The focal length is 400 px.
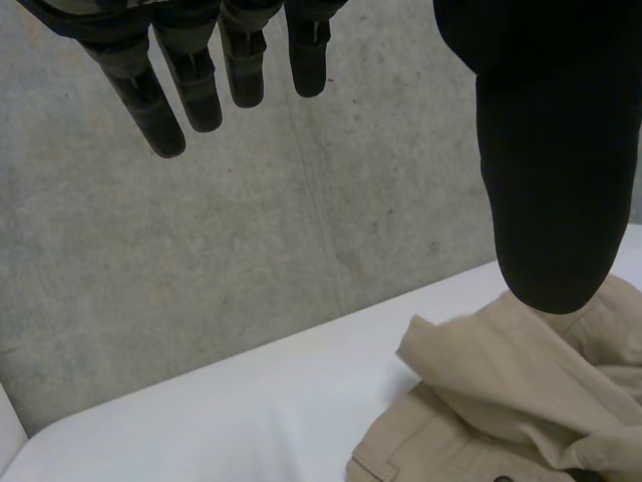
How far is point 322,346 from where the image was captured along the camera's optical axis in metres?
0.672

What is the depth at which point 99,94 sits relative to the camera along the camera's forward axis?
595 millimetres

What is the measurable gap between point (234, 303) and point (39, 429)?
0.365m

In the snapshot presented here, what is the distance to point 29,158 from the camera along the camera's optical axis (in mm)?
581

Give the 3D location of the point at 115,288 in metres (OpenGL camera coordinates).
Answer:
(-0.338, -0.073, -0.643)

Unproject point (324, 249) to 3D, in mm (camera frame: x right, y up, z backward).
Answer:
(5, -10, -735)

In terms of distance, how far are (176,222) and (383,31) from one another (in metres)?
0.498

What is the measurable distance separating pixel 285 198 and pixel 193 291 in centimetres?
22.8

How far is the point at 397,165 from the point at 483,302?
0.295m

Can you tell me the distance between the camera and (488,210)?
2.710 ft

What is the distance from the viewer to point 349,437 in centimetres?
46.0

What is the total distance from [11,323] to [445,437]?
0.648 m

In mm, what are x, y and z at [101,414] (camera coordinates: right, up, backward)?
(-353, -272, -625)

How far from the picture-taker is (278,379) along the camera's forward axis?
23.93 inches

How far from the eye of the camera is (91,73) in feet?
1.927

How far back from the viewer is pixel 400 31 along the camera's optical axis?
714 mm

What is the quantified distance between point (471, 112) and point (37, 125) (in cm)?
75.4

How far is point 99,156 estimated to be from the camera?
60.7 centimetres
